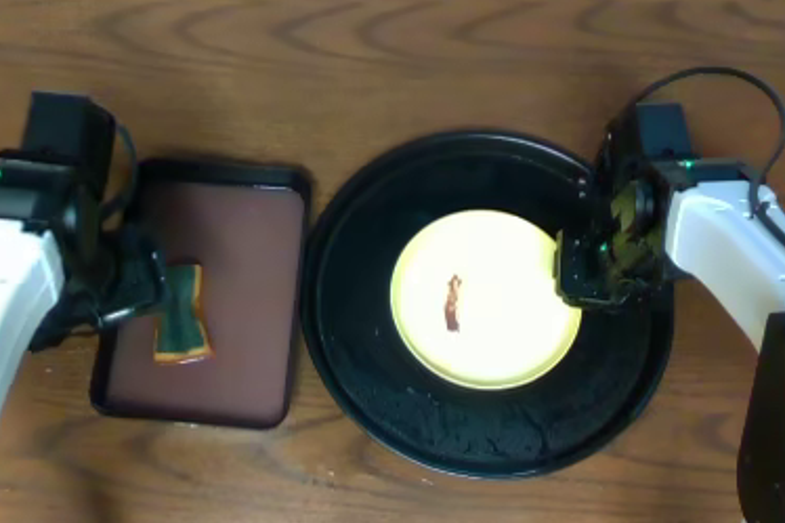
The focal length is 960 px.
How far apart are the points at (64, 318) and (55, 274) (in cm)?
17.7
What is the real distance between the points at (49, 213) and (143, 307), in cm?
19.8
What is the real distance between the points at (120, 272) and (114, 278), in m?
0.020
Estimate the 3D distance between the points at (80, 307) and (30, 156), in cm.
12.6
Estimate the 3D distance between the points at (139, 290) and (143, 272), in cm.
1.5
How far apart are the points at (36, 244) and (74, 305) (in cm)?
16.9
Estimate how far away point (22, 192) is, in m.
0.552
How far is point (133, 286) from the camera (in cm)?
72.9
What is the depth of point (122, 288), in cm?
72.9
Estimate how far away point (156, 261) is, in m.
0.756
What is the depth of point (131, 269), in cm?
73.3
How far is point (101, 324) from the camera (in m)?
0.735
